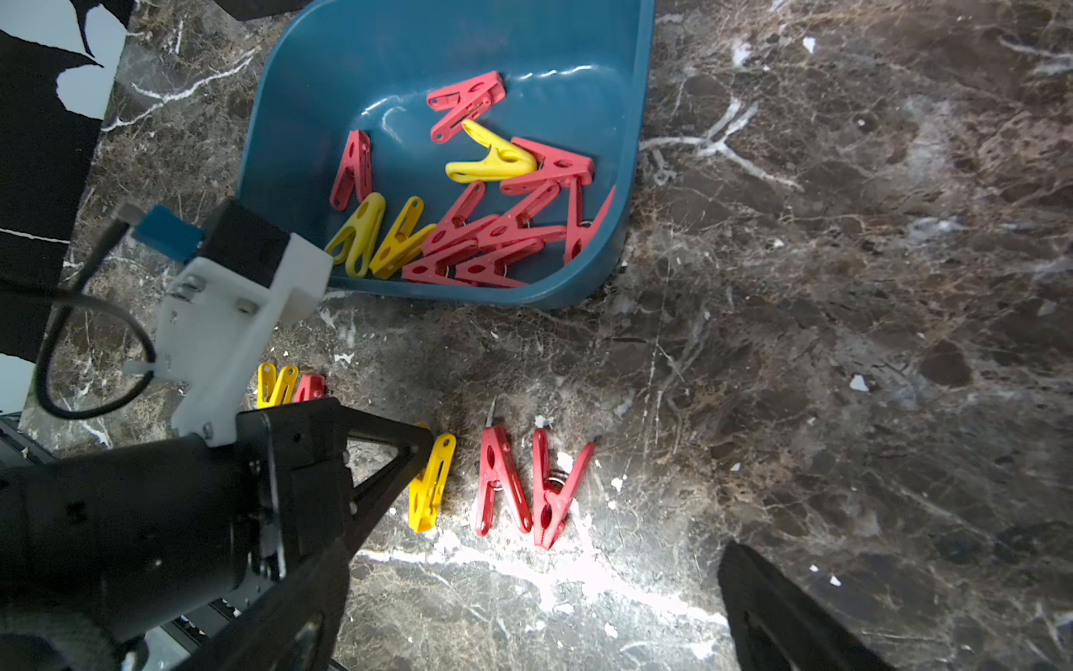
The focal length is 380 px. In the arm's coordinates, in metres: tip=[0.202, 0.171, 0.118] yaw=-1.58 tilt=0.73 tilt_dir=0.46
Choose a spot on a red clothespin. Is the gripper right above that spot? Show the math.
Red clothespin: pixel (553, 497)
Where the gripper would land: (612, 486)
Gap right in the picture: about -0.028 m
Gap up in the picture: about -0.005 m
Picture right, in the arm's axes = (cos(yaw), sin(yaw)) = (cos(-1.58), sin(-1.58)) = (-0.009, -1.000)
Picture up, in the arm's axes = (-sin(yaw), cos(yaw)) = (1.000, -0.009)
Move = gap right * picture right + gap up * picture up = -0.028 * (-0.009, -1.000) + (-0.005) * (1.000, -0.009) = (-0.005, 0.028) m
Target = tip + move = (0.202, 0.171) + (-0.005, 0.028) = (0.197, 0.199) m
Length of the move = sqrt((-0.005)^2 + 0.028^2) = 0.028 m
Lined up (within 0.02 m)? 0.028 >= 0.02, so no
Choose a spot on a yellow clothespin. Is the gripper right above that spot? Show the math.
Yellow clothespin: pixel (508, 161)
Where the gripper would land: (612, 486)
Gap right in the picture: about -0.055 m
Gap up in the picture: about 0.178 m
Picture right, in the arm's axes = (cos(yaw), sin(yaw)) = (cos(-1.58), sin(-1.58)) = (-0.009, -1.000)
Picture up, in the arm's axes = (-sin(yaw), cos(yaw)) = (1.000, -0.009)
Move = gap right * picture right + gap up * picture up = -0.055 * (-0.009, -1.000) + 0.178 * (1.000, -0.009) = (0.178, 0.053) m
Target = tip + move = (0.202, 0.171) + (0.178, 0.053) = (0.380, 0.224) m
Length of the move = sqrt(0.178^2 + 0.053^2) = 0.186 m
Lined up (within 0.02 m)? 0.186 >= 0.02, so no
